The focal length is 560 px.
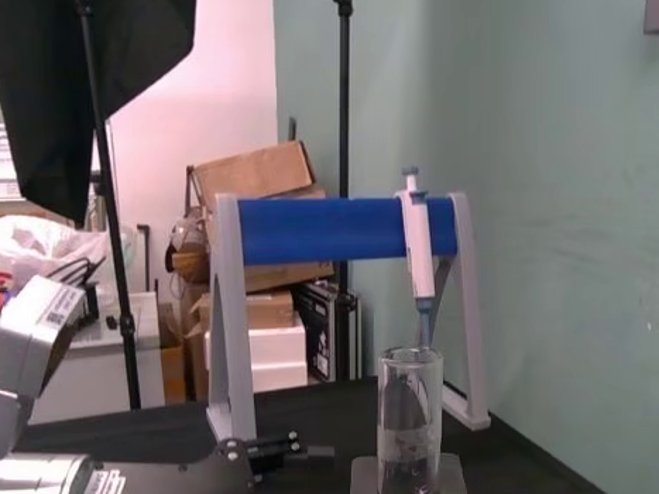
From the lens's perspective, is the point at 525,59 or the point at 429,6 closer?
the point at 525,59

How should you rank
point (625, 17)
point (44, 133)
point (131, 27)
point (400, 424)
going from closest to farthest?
point (400, 424), point (625, 17), point (44, 133), point (131, 27)

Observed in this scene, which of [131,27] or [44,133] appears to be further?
[131,27]

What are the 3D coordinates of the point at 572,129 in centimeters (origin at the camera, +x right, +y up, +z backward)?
(40.1, 19.5, -89.8)

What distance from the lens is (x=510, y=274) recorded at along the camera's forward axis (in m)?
1.070

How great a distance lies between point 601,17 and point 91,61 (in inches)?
34.50

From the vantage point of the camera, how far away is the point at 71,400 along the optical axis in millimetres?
1189

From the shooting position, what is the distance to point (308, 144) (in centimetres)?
220.4

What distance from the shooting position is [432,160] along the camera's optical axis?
1324 millimetres

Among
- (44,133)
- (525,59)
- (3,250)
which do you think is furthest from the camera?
(3,250)

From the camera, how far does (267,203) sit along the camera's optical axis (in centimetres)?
57.8

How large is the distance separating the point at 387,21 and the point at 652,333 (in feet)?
3.537

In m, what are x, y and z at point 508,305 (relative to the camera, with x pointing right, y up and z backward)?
(0.358, -0.117, -1.081)

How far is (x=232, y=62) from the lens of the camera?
8.428 feet

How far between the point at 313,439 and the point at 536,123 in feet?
2.234

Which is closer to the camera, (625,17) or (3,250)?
(625,17)

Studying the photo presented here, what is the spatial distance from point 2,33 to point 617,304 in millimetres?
1115

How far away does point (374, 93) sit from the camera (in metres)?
1.602

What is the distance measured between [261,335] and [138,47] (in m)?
0.878

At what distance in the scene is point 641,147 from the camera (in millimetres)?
771

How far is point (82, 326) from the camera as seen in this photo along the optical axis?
1.246m

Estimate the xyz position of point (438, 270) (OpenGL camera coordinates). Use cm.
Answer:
(14.0, -3.0, -70.5)

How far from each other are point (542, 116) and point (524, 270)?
282mm
